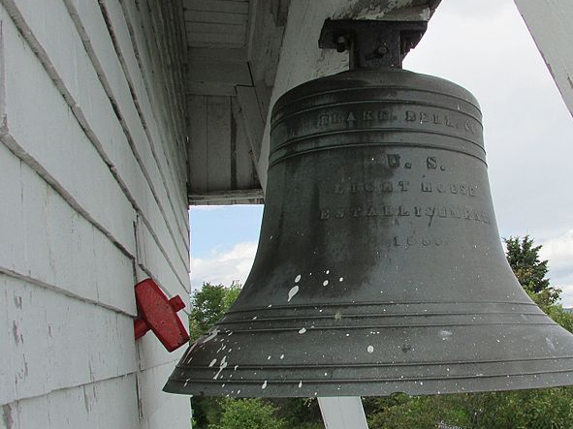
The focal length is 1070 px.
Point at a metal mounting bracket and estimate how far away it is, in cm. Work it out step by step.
Location: (372, 41)
Opposite edges: (318, 40), (418, 41)
Size in the image = √((418 − 318)² + (41 − 40)²) = 100 px
Physical size ≈ 27.9 cm
Depth = focal length × physical size ÷ size in the image = 1070 × 27.9 ÷ 100 = 298.5 cm
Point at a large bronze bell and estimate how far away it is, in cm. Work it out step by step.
Location: (378, 259)
Opposite edges: (370, 49), (382, 394)
Size in the image = √((382 − 370)² + (394 − 49)²) = 345 px
Physical size ≈ 85.8 cm
Depth = focal length × physical size ÷ size in the image = 1070 × 85.8 ÷ 345 = 266.1 cm
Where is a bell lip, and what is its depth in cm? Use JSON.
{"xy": [380, 388], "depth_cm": 230.4}
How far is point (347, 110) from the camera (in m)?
2.783
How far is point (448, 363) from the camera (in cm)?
236.8
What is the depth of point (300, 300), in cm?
257.9
